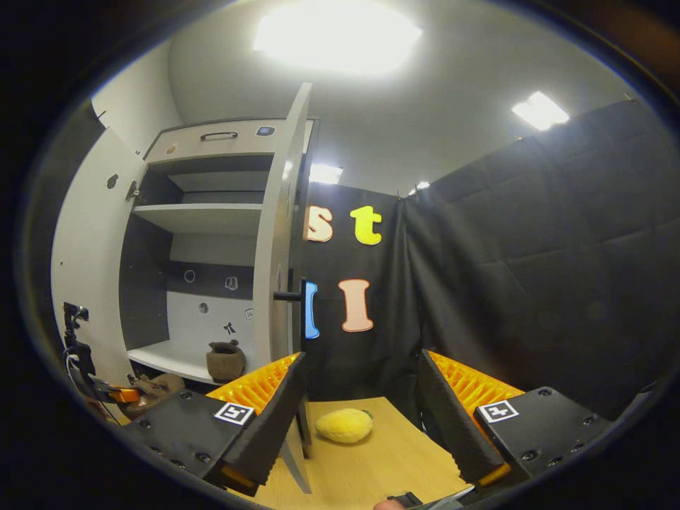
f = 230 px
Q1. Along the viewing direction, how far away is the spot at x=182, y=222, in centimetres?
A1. Around 56.3 cm.

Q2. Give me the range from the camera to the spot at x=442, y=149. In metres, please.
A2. Around 1.453 m.

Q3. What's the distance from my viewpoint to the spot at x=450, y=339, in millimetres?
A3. Around 854 mm.

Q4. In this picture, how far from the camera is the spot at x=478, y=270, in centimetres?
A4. Around 79.6 cm.

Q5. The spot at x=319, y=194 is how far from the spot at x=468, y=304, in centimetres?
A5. Around 108.3 cm.

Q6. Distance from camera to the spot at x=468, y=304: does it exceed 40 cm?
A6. Yes.

